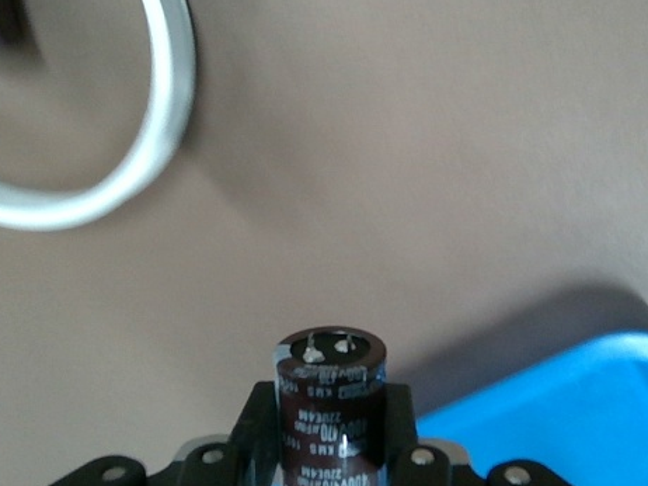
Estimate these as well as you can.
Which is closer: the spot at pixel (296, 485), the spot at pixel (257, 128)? spot at pixel (296, 485)
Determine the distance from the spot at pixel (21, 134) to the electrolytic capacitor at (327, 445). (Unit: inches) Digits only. 9.1
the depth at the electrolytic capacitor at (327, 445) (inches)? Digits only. 5.4
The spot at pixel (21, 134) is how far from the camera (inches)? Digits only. 11.0
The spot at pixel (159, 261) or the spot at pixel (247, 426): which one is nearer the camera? spot at pixel (247, 426)
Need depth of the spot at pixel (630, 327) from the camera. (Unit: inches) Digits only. 10.3
